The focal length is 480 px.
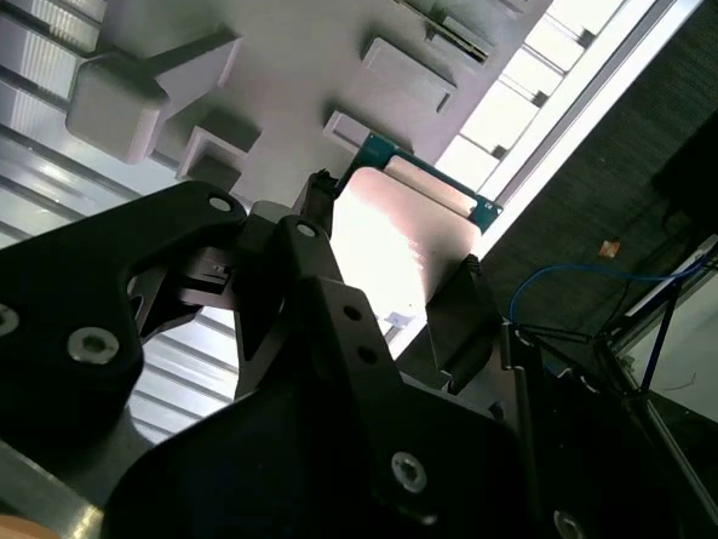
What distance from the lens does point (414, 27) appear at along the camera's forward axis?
272 millimetres

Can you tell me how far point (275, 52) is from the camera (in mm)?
281

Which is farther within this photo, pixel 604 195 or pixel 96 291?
pixel 604 195

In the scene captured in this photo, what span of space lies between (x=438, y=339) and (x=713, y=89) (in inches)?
49.41

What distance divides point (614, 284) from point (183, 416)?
1231 millimetres

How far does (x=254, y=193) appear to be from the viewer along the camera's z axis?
0.329 metres

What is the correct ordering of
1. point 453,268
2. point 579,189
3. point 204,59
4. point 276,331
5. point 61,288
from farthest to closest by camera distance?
point 579,189, point 204,59, point 453,268, point 276,331, point 61,288

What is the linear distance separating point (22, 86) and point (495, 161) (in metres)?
0.308

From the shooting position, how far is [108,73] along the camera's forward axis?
160 millimetres

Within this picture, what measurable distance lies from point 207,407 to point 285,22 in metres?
0.348

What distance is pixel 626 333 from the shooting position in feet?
4.155

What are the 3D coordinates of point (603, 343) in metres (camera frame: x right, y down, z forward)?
(0.644, 0.194, 1.270)

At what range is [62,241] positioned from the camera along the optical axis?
0.079m

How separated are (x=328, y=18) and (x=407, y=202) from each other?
177 mm

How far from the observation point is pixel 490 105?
0.298 metres

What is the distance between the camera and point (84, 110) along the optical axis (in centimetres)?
16.4

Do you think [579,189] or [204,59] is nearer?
[204,59]

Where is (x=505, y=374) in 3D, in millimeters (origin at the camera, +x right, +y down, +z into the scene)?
(33, 23, 107)

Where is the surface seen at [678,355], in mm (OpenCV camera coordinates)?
(856, 230, 1290)

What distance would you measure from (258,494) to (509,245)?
1299 mm

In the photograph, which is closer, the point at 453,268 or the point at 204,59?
the point at 453,268

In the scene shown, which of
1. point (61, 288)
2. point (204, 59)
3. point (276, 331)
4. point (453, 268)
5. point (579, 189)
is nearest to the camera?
point (61, 288)

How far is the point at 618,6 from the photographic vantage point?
0.269 metres
